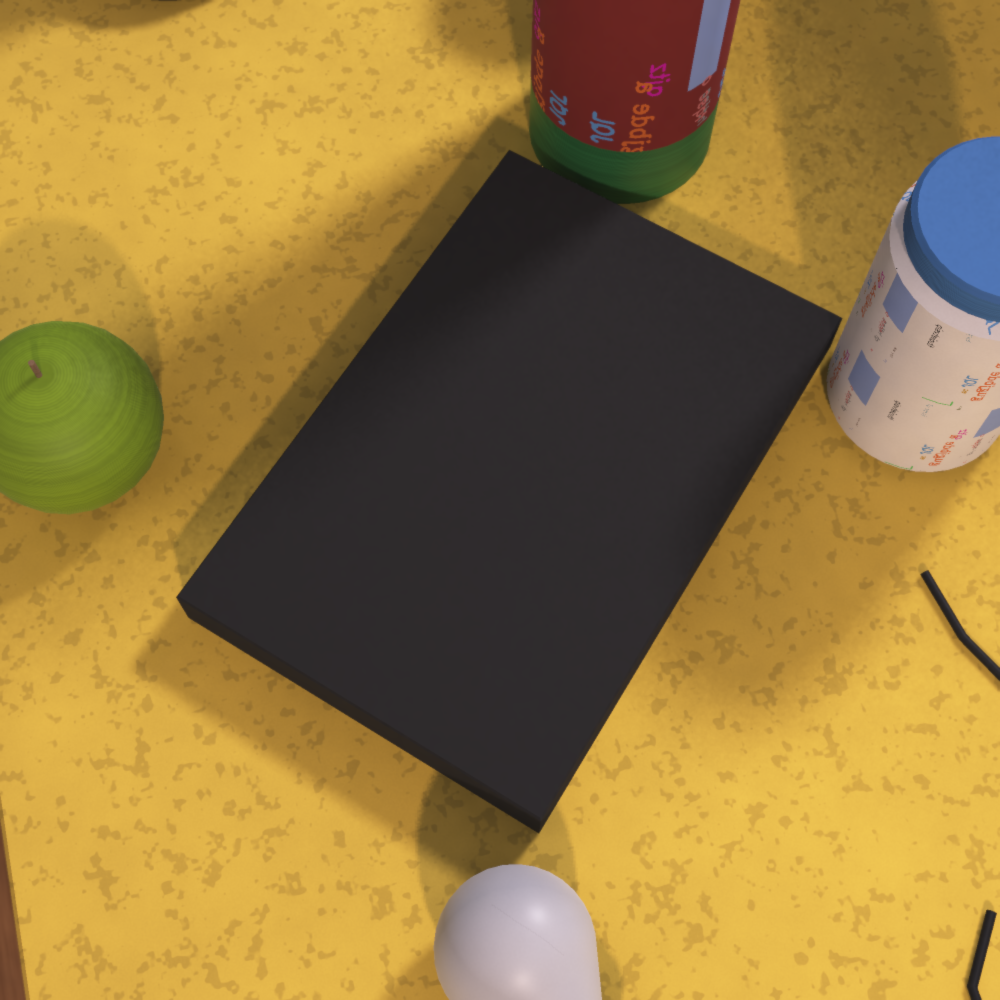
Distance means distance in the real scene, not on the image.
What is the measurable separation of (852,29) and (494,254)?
0.23 meters

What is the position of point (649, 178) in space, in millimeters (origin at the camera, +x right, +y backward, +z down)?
(69, -672, -148)

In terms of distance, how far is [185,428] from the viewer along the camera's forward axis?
2.103 ft

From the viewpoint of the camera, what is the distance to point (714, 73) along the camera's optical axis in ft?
2.06

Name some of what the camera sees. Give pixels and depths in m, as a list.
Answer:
- box (513, 484): 0.601 m

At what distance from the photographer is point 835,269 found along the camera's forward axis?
674 mm

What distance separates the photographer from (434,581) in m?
0.58

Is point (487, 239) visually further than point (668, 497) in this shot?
Yes

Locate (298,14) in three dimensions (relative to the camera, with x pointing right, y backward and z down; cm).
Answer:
(-10.1, -73.3, -24.4)

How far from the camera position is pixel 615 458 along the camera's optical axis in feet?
1.99

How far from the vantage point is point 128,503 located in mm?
627

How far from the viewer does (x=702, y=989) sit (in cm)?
54.8

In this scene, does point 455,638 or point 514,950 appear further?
point 455,638

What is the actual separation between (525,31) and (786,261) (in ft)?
0.59

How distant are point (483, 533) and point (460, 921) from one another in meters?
0.16

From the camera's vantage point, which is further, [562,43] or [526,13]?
[526,13]

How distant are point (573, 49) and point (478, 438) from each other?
166 millimetres

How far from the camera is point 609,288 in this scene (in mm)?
638
